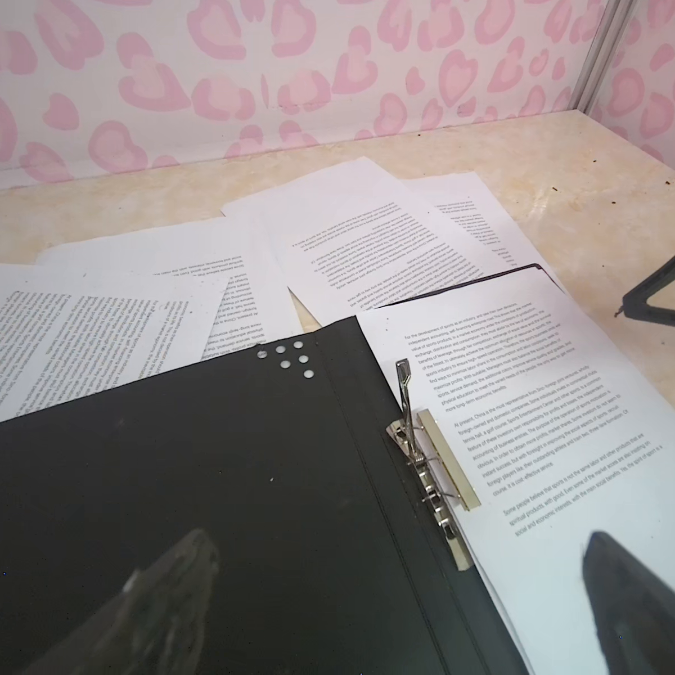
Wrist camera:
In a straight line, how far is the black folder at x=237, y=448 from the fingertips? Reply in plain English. About 7.9in straight-line.
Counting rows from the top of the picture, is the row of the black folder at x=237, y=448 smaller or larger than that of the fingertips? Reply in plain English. The row number is smaller for the black folder at x=237, y=448.
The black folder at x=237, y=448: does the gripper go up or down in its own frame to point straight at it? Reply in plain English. Go down.
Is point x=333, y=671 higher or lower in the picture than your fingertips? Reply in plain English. Point x=333, y=671 is lower in the picture.
